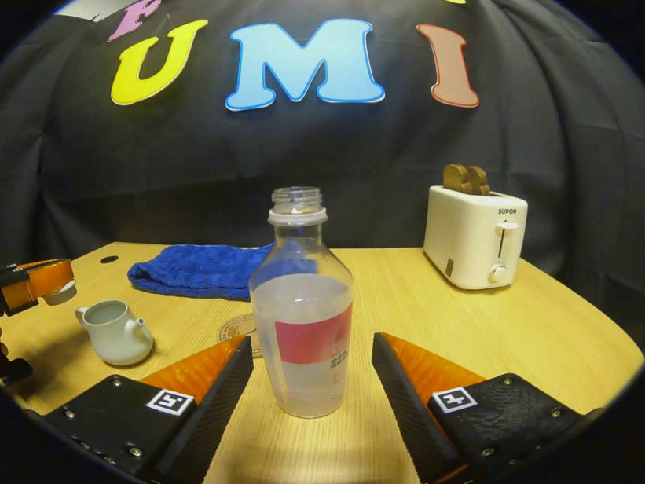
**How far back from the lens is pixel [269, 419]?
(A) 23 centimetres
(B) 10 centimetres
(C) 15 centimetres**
(C) 15 centimetres

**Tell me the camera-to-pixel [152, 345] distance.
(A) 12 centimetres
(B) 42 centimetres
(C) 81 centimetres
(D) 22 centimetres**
(D) 22 centimetres

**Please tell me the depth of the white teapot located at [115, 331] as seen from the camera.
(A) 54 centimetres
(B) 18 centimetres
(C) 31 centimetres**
(B) 18 centimetres

